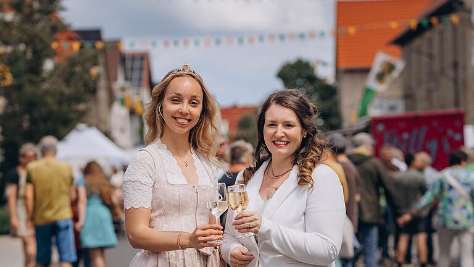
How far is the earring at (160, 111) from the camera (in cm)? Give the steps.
Edge pixels: (159, 104), (162, 118)
Actual span ≈ 7.9 cm
Span in the image = √((162 − 159)² + (118 − 104)²) = 14 px
Focal length ≈ 650 px
Distance = focal length × actual span ÷ span in the image = 650 × 7.9 ÷ 14 = 366.8 cm
